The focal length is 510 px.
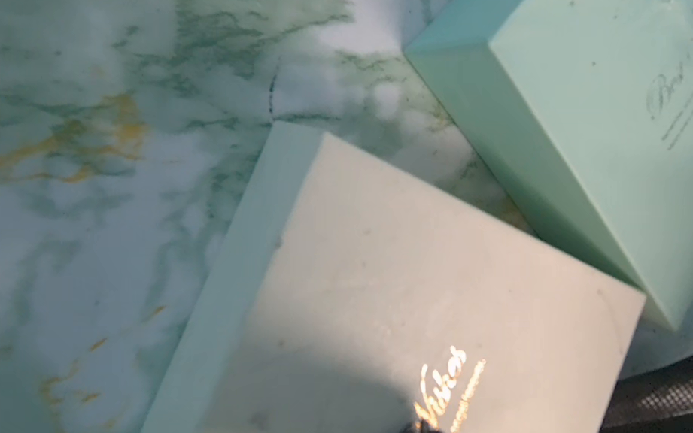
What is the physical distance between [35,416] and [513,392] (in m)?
0.096

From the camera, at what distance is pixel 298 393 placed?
9.0cm

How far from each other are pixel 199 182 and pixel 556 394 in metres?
0.090

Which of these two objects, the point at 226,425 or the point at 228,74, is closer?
the point at 226,425

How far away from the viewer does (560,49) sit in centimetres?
9.7

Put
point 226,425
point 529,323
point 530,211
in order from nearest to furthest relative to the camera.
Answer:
point 226,425
point 529,323
point 530,211

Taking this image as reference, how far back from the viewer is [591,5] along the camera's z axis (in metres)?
0.098

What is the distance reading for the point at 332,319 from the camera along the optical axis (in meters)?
0.090

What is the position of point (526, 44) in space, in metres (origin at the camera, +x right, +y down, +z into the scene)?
(0.035, -0.031, 0.094)

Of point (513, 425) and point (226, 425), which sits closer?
point (226, 425)

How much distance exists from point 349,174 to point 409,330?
0.100 feet

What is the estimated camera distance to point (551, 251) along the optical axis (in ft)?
0.349

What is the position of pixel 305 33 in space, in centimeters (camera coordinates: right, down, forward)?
(-0.8, -3.9, 11.2)

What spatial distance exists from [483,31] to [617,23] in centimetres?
3.3

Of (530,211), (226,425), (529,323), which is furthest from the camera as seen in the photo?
(530,211)

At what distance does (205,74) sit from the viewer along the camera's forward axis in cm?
10.7

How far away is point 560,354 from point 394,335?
0.044m

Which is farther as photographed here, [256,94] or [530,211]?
[530,211]

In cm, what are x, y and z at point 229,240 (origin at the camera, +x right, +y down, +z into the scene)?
(-2.4, 0.4, 11.1)

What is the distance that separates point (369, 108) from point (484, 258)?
44 mm

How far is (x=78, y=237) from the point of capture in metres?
0.104

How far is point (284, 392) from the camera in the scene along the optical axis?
8.9 cm

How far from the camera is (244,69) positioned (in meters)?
0.109
